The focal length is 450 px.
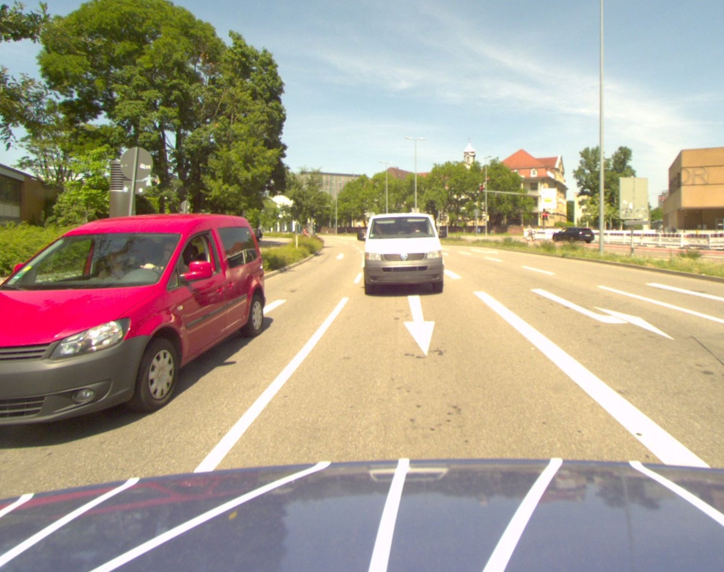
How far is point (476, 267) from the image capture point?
18.2 m

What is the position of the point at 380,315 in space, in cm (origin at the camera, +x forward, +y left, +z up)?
(889, -40, -55)

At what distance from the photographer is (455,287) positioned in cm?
1237

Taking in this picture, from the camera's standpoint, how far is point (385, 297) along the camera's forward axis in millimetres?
10894

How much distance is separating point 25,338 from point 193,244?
1863mm

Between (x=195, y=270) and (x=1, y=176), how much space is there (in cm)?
2809

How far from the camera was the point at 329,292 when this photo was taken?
40.1 ft

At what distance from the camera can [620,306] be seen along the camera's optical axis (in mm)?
8629

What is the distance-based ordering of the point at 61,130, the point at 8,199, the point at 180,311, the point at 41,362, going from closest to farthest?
the point at 41,362 < the point at 180,311 < the point at 61,130 < the point at 8,199

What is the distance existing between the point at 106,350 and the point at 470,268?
15.5 meters

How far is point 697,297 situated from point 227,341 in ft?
31.3

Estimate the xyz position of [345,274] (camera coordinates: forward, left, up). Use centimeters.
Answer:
(1711, 53, 47)

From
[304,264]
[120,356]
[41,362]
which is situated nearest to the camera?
[41,362]

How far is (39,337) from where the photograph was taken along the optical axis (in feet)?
12.4

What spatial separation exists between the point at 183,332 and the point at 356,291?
300 inches

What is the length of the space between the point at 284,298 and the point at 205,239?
19.6 ft

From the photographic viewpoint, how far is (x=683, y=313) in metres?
7.79

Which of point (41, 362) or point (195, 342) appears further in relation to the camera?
point (195, 342)

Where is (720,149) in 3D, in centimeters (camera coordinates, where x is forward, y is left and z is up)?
(3145, -2786, 1042)

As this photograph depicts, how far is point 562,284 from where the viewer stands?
12.2m

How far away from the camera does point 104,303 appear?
4.44m

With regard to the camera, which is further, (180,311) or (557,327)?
(557,327)

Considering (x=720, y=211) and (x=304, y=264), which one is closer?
(x=304, y=264)
